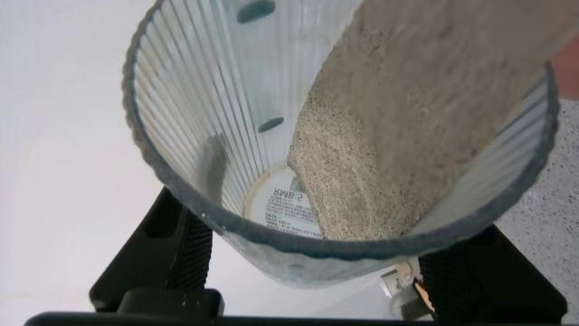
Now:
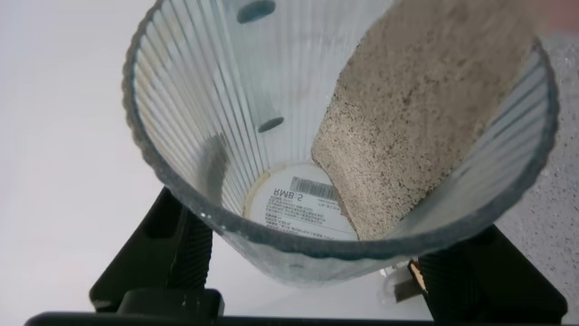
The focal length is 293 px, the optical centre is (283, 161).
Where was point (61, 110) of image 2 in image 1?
[52, 159]
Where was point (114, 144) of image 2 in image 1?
[107, 189]
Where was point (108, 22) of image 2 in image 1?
[97, 73]
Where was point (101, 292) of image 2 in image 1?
on the gripper
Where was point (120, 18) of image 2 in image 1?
[110, 69]
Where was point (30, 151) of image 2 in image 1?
[20, 202]
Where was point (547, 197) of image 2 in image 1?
[539, 219]
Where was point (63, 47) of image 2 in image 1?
[54, 99]
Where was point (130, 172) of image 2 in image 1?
[124, 216]
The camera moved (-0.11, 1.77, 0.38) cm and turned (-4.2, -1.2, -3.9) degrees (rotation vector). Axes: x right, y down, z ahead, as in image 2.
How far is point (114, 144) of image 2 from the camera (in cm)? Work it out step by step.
In image 1: (107, 189)
Lens distortion: small
Without the rotation = (107, 189) rotated by (4.2, 1.2, 3.9) degrees = (115, 156)
Shift in y = 156 - 144 = 12 px
Pixels from centre = 156 - 161 = -5 px
Depth = (focal length * move down - pixels from centre * move ahead) / shift = (293 * 1.77 - (-5) * 0.38) / 12 = (518.61 - (-1.9)) / 12 = 520.51 / 12 = 43.4 cm
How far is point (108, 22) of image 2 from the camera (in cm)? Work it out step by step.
In image 1: (97, 73)
Lens distortion: small
Without the rotation = (97, 73) rotated by (4.2, 1.2, 3.9) degrees = (108, 38)
Shift in y = 38 - 22 = 16 px
Pixels from centre = 38 - 161 = -123 px
Depth = (focal length * move down - pixels from centre * move ahead) / shift = (293 * 1.77 - (-123) * 0.38) / 16 = (518.61 - (-46.74)) / 16 = 565.35 / 16 = 35.3 cm
